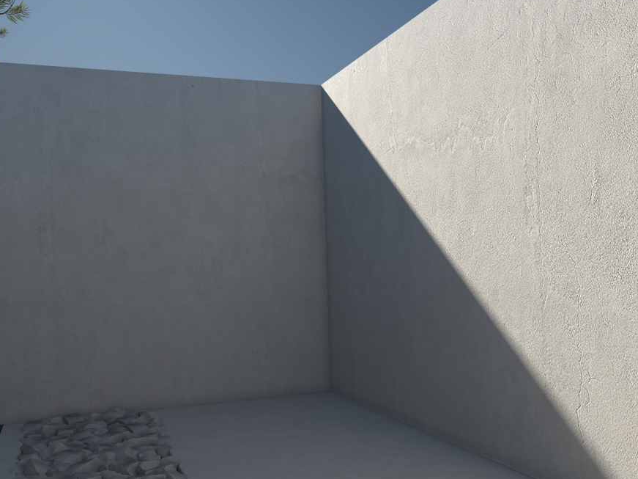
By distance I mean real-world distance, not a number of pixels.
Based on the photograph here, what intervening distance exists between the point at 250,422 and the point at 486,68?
287 centimetres

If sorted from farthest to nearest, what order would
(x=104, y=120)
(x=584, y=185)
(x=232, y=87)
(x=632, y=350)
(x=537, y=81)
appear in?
(x=232, y=87)
(x=104, y=120)
(x=537, y=81)
(x=584, y=185)
(x=632, y=350)

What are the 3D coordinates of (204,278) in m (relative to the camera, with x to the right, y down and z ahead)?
(-0.97, 0.33, 5.44)

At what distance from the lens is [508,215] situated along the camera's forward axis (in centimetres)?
351

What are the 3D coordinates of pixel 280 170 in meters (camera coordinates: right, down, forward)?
(-0.34, -0.60, 5.74)

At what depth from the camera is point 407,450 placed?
12.7 ft

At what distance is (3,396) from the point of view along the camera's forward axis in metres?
4.81

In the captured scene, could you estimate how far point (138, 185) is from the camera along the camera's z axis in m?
5.27

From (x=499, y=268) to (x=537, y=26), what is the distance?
49.0 inches

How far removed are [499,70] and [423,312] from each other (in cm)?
161

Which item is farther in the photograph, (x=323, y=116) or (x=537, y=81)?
(x=323, y=116)

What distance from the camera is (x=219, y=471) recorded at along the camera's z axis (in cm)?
355

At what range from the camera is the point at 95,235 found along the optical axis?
5125mm

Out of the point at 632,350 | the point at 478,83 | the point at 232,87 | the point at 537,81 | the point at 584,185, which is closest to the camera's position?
the point at 632,350

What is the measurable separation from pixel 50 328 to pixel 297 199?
2.32 meters

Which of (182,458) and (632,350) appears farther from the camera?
(182,458)

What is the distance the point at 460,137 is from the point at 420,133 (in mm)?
457

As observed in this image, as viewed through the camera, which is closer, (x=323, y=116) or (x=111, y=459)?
(x=111, y=459)

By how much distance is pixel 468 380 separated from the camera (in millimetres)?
3854

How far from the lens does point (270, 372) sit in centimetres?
561

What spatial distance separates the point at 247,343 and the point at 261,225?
1031 millimetres

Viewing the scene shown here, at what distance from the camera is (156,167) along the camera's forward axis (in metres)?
5.33

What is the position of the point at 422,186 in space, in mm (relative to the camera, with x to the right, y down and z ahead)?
(681, -346, 4324)
